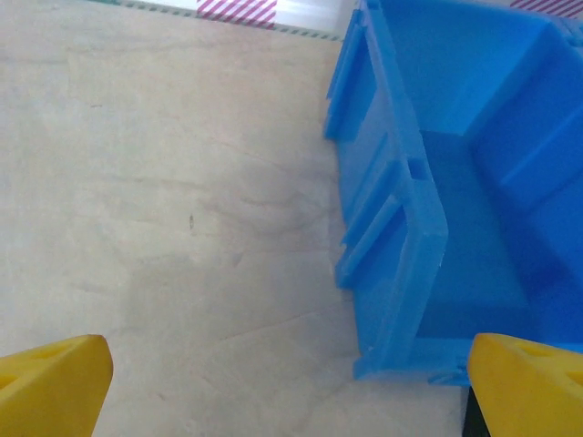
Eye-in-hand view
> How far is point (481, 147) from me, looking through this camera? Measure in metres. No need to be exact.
Approx. 0.30 metres
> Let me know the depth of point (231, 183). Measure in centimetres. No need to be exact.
Approx. 27 centimetres
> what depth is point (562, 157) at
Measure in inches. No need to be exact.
Approx. 9 inches
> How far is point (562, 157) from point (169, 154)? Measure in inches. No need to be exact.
Approx. 11 inches
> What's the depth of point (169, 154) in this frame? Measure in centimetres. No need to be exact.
Approx. 27 centimetres
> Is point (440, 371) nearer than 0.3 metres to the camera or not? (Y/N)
Y
